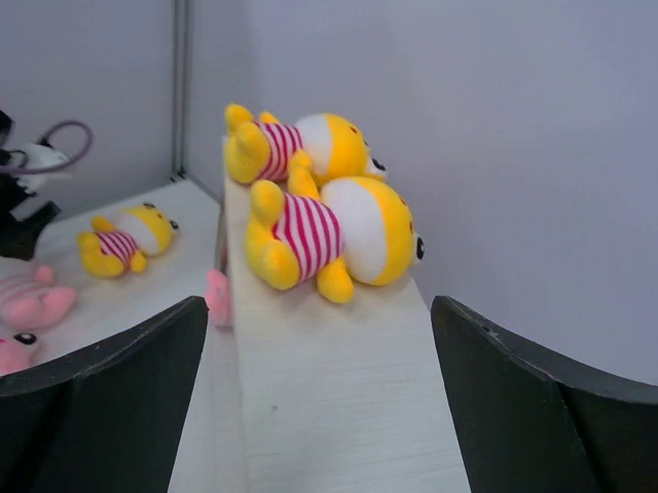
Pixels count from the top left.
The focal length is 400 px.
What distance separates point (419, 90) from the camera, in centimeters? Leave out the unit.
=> 60.2
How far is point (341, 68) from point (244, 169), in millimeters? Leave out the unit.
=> 322
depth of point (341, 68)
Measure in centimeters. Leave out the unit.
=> 67.0
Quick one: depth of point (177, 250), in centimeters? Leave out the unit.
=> 84.8
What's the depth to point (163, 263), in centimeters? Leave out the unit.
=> 81.2
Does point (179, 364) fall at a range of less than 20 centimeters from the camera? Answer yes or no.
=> yes
